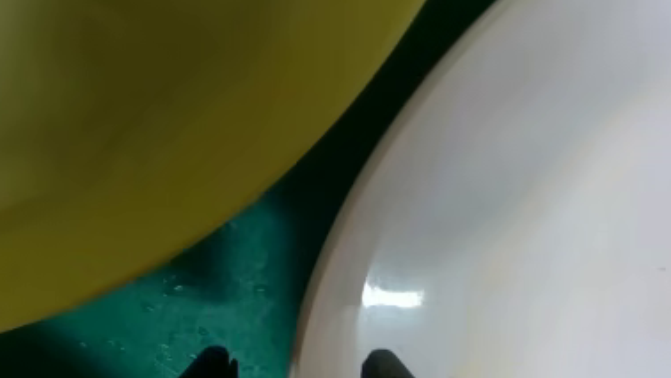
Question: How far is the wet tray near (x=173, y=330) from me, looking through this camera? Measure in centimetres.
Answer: 11.0 cm.

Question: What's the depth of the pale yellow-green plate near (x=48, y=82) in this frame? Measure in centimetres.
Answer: 8.7 cm.

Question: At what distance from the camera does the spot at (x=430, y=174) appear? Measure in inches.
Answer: 3.8 in.

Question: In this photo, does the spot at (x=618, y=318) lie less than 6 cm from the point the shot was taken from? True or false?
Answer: False.

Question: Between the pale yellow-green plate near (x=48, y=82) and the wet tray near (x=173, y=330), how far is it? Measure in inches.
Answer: 2.0 in.

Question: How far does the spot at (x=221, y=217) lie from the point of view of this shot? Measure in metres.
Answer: 0.081 m.

